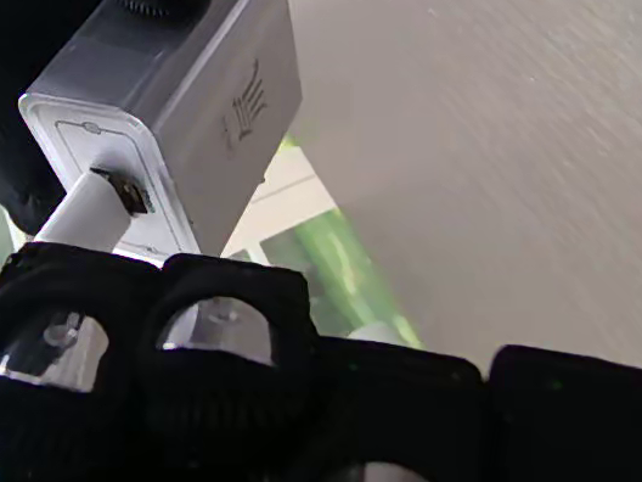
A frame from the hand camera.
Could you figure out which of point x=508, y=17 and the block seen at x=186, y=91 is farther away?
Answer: That would be point x=508, y=17.
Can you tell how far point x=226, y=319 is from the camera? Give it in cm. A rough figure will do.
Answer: I'd say 7 cm.
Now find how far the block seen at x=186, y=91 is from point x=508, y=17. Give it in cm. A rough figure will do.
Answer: About 20 cm.
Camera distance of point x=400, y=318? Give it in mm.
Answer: Its depth is about 552 mm.
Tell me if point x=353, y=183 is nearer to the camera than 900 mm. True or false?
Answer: True.
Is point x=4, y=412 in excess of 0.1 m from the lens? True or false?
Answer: False.
